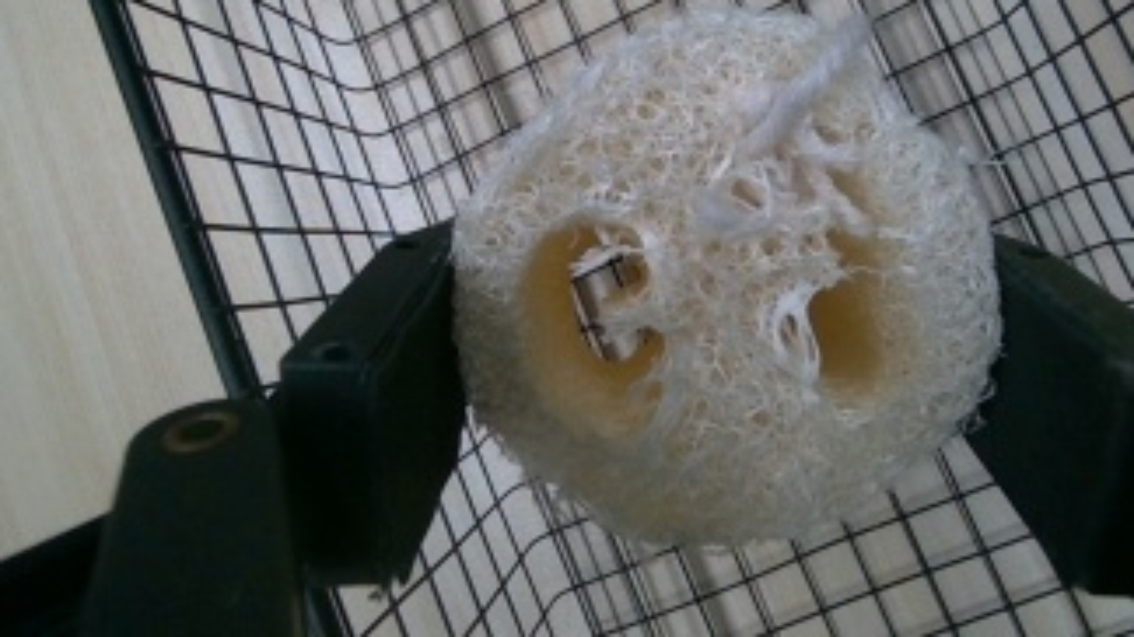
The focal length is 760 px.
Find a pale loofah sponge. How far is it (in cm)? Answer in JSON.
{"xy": [722, 173], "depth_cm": 7.1}
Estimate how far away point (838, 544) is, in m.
0.173
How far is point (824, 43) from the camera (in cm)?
7.5
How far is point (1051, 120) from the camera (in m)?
0.168
